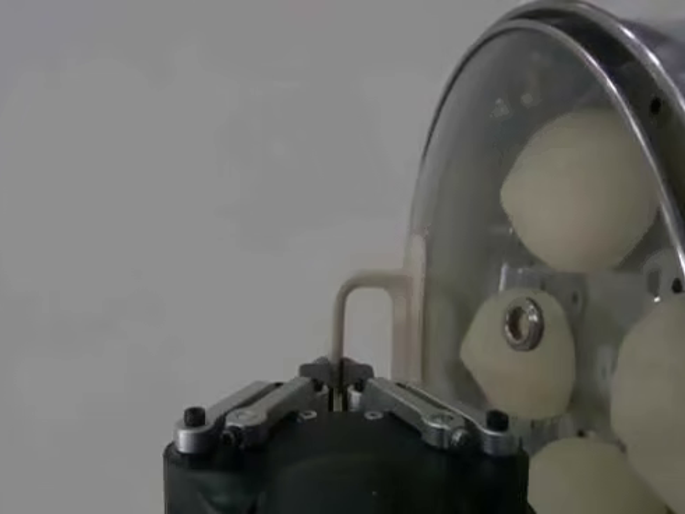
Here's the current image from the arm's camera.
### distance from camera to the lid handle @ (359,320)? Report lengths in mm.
525

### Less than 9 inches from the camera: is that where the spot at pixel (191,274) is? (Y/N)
N

